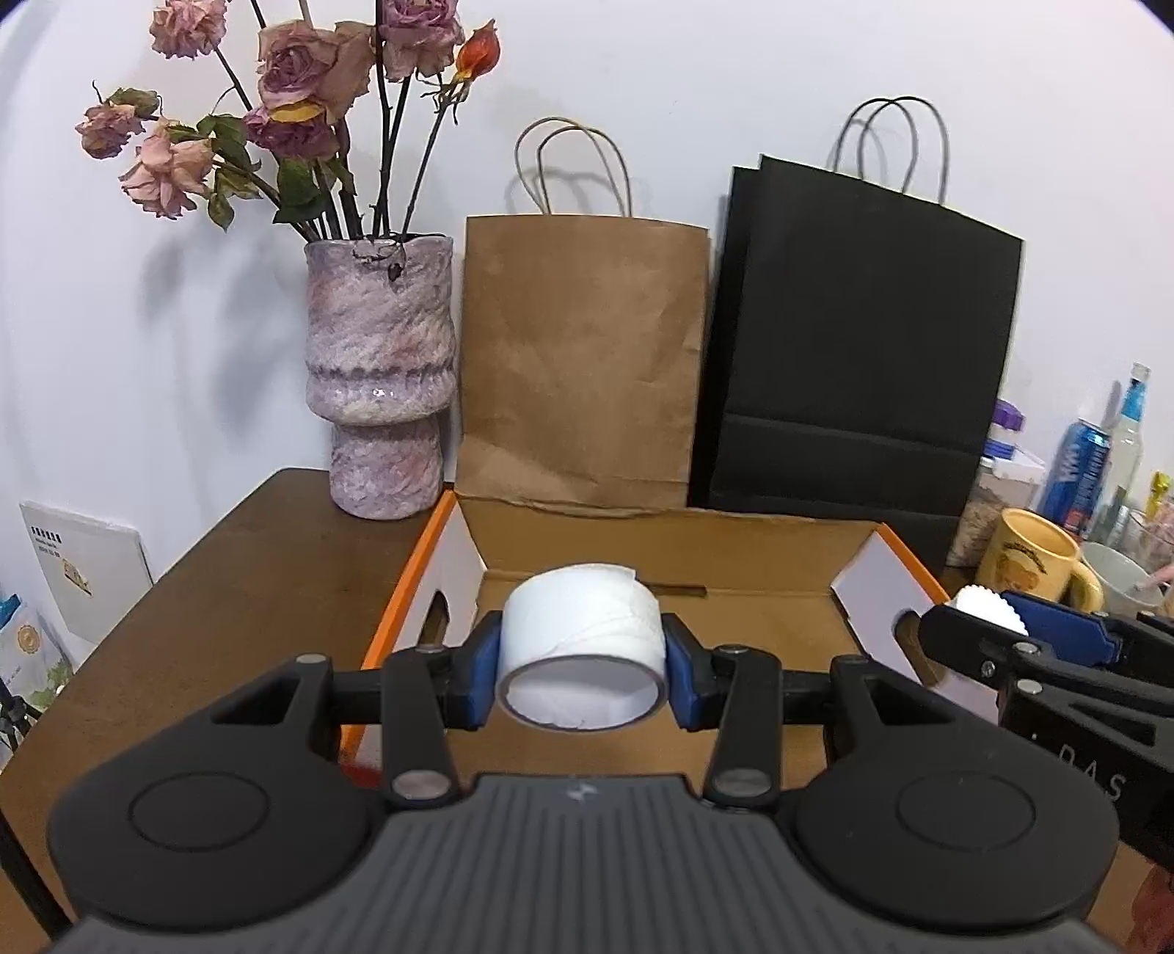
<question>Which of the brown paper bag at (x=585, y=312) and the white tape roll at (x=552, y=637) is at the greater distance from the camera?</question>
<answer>The brown paper bag.</answer>
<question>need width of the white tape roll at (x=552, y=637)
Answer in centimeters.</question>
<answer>4 cm.</answer>
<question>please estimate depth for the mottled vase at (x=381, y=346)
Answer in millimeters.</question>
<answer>386 mm.</answer>
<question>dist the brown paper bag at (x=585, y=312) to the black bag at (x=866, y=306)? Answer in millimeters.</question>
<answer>225 mm.</answer>
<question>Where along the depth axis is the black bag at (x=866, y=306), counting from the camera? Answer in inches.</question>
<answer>14 in.</answer>
